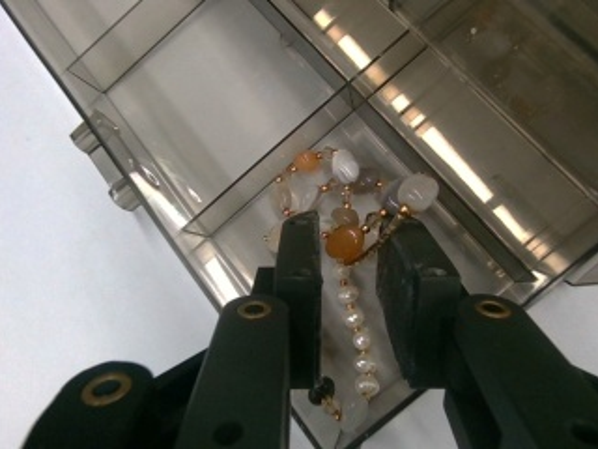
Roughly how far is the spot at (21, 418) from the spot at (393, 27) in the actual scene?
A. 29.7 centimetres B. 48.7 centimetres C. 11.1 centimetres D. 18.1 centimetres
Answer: D
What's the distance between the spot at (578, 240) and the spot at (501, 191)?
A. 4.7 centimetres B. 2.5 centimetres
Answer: B
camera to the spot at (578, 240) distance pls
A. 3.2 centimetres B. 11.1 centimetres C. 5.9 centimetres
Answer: B
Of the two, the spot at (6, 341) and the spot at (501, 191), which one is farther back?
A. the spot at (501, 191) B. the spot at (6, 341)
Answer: B
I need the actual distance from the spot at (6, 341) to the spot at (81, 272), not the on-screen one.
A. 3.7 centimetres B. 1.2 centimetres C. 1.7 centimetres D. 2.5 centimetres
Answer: A
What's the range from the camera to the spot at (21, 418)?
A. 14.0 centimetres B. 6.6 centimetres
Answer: A
